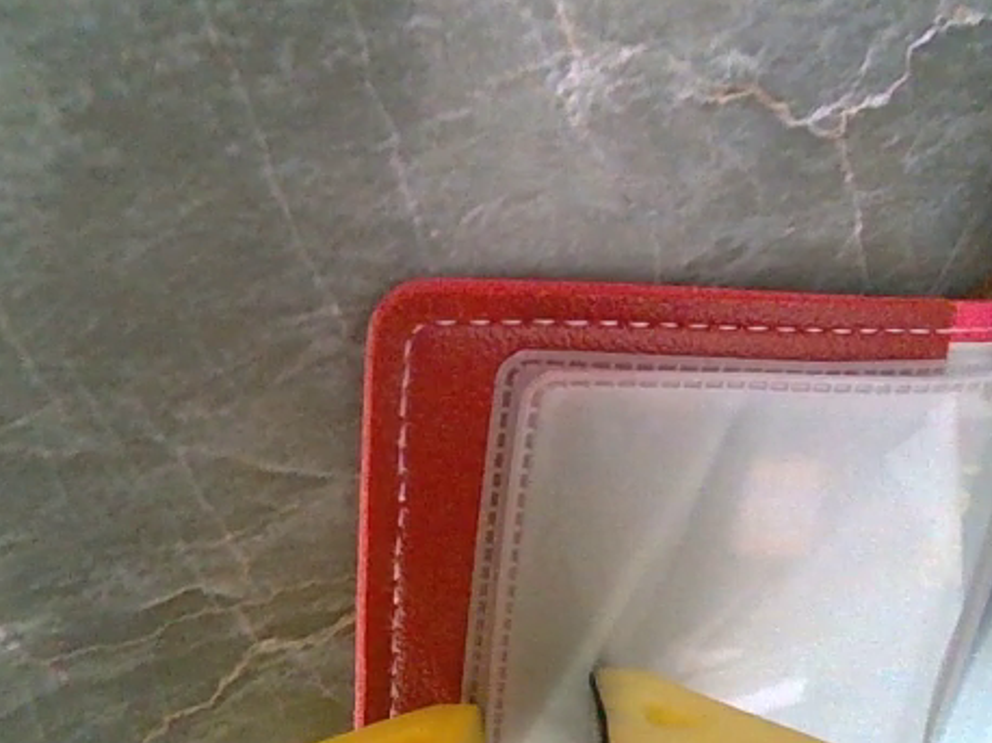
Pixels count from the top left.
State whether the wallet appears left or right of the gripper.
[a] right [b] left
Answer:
[a] right
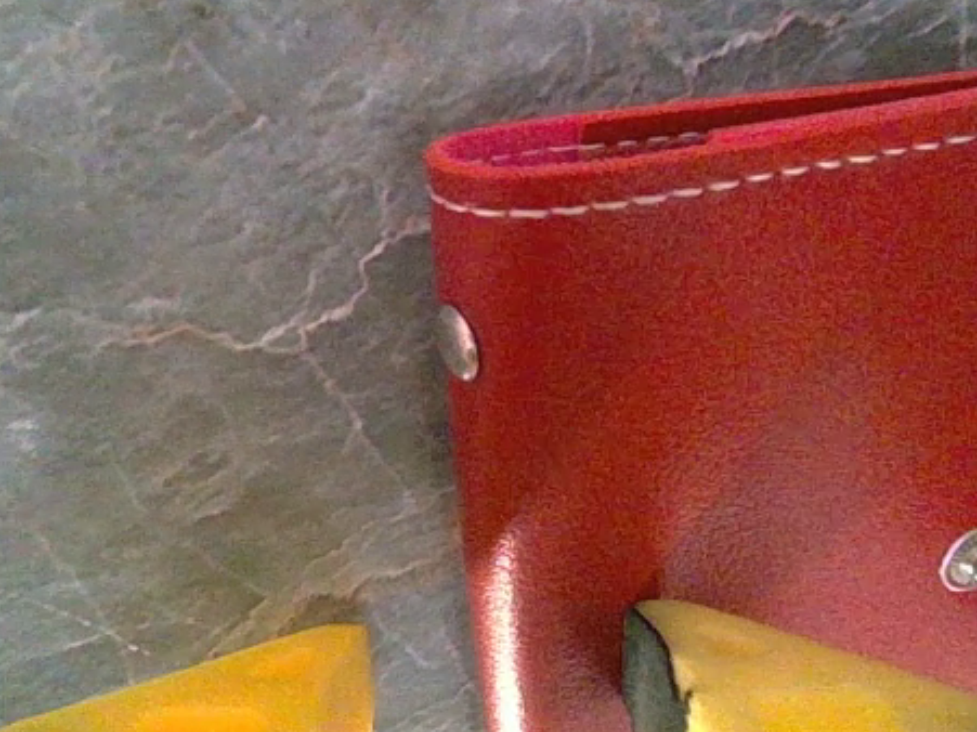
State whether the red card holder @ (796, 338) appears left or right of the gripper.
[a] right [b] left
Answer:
[a] right
